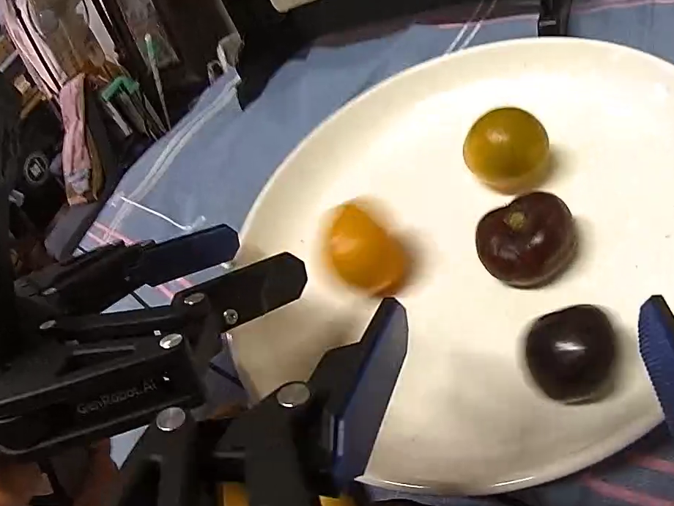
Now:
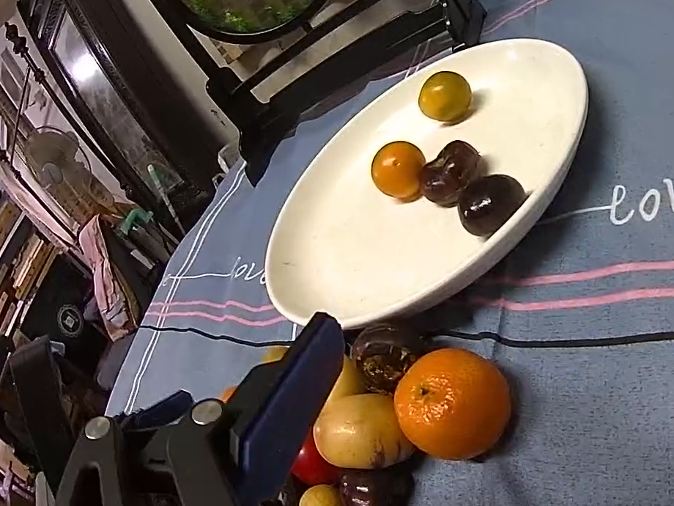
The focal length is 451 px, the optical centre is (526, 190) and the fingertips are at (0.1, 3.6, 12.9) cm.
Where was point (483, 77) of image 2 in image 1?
[603, 95]
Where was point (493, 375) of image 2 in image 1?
out of view
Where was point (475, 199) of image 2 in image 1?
[561, 338]
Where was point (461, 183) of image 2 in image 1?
[546, 270]
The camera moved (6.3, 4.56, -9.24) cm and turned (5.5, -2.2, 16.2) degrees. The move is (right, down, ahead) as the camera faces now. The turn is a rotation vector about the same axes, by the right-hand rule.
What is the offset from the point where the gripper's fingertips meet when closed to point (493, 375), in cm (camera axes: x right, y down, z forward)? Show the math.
Match in image 1: out of view, so can't triangulate
Estimated depth ≈ 16.0 cm
Right of the camera ≈ -1.2 cm
Down from the camera ≈ 7.0 cm
Offset = (right, down, depth) − fingertips = (-1.2, 7.0, 16.0) − (0.1, 3.6, 12.9) = (-1.3, 3.4, 3.1) cm
If I closed now, would that point be between the fingertips? no
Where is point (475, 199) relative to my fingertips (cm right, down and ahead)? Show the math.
Match in image 1: (561, 338)
Lens distortion: small
Without the rotation = (561, 338) rotated by (-5.5, 2.2, -16.2) degrees = (628, 369)
Disparity in y = 369 − 199 = 170 px
Pixels from centre = 369 − 190 = 179 px
Depth = (focal length × move down − pixels from centre × move ahead) / disparity = (451 × 4.56 − 179 × (-9.24)) / 170 = (2056.56 − (-1653.96)) / 170 = 3710.52 / 170 = 21.8 cm
Right of the camera = (x − centre x) × depth / focal length = (475 − 526) × 21.8 / 451 = -2.5 cm
Down from the camera = (y − centre y) × depth / focal length = (199 − 190) × 21.8 / 451 = 0.4 cm
Offset = (right, down, depth) − fingertips = (-2.5, 0.4, 21.8) − (0.1, 3.6, 12.9) = (-2.6, -3.2, 8.9) cm
If I closed now, would that point be between the fingertips? no
